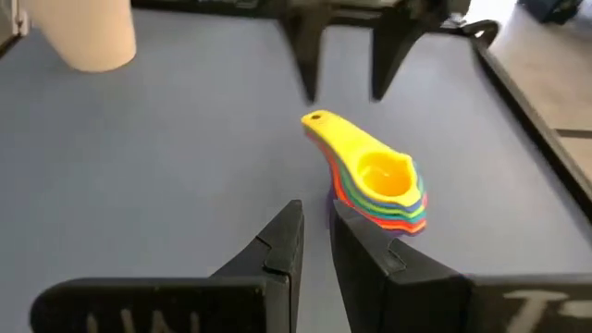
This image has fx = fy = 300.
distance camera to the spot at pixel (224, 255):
264 mm
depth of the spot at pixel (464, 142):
381 mm
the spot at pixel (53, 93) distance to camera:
373 mm
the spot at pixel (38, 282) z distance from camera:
237 mm
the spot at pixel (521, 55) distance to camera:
2118 mm
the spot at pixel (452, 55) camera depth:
517 mm
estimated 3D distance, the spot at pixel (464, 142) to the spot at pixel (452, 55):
220 mm
